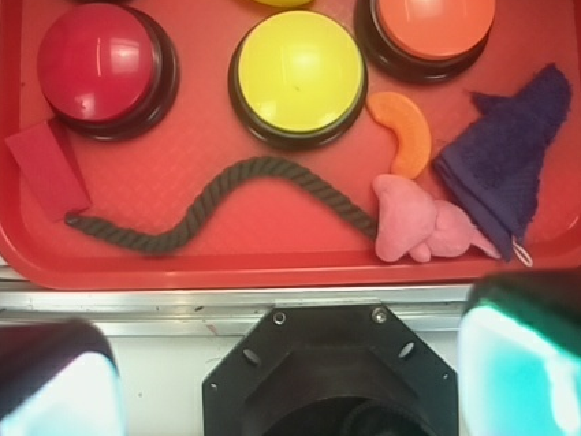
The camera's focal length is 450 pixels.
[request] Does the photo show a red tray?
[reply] yes
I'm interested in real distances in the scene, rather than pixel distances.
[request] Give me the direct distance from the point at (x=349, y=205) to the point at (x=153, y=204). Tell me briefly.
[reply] Looks like 0.126 m.
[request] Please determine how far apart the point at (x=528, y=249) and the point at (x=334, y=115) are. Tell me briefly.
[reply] Approximately 0.156 m.
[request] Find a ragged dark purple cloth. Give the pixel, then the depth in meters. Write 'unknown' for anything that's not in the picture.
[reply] (x=506, y=159), 0.271 m
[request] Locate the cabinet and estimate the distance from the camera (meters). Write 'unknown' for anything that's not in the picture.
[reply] unknown
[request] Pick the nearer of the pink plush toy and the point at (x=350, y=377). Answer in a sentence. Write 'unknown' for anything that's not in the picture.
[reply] The point at (x=350, y=377) is nearer.
